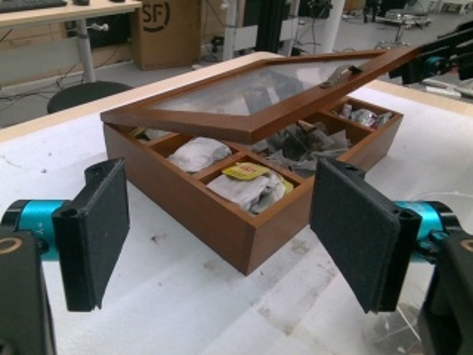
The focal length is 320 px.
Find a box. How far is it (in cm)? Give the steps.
Location: (167, 19)
Opposite edges: (132, 34), (200, 34)
Size in the image = 200 - 132 = 68 px
True size ≈ 58.2 cm
Depth = focal length * true size / size in the image = 320 * 58.2 / 68 = 273.9 cm
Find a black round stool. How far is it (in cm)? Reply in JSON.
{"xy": [84, 92], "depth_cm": 110.3}
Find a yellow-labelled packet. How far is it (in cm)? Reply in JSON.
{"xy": [243, 172], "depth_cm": 24.9}
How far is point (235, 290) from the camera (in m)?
0.224
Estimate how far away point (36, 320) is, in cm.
4.8
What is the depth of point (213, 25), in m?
2.958
